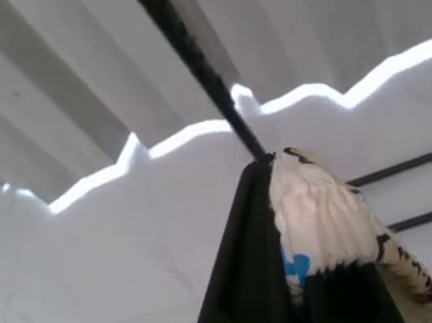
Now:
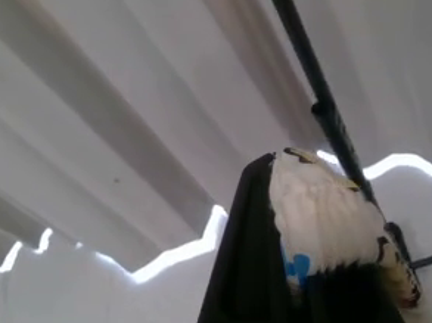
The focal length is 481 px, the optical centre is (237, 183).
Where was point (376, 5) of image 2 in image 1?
out of view
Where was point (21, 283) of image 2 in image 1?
out of view
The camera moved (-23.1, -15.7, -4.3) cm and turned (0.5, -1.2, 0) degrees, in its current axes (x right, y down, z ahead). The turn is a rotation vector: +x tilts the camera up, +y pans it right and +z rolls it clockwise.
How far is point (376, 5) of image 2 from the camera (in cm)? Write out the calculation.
In image 1: out of view, so can't triangulate
Depth by eye ≈ 94.2 cm
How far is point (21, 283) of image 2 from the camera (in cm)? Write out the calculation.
In image 1: out of view, so can't triangulate
Depth by eye ≈ 173.4 cm
